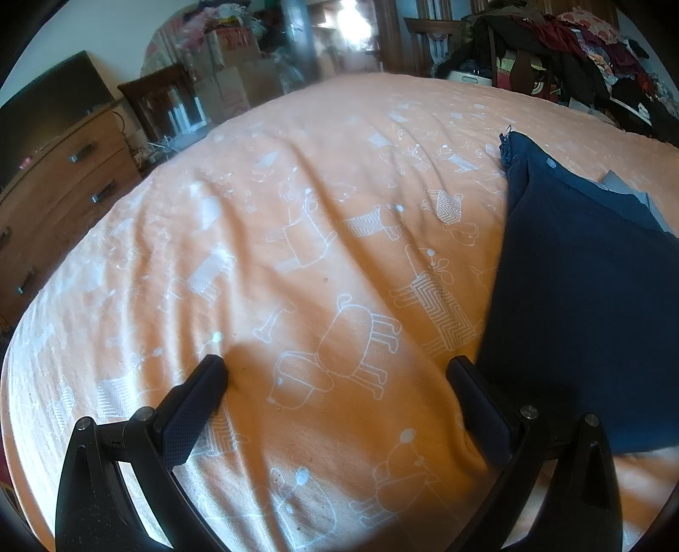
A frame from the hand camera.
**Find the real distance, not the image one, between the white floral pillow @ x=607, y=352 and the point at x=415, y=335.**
I don't see a white floral pillow.

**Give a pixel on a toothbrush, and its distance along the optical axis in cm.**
I can't see the toothbrush here.

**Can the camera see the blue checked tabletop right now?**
No.

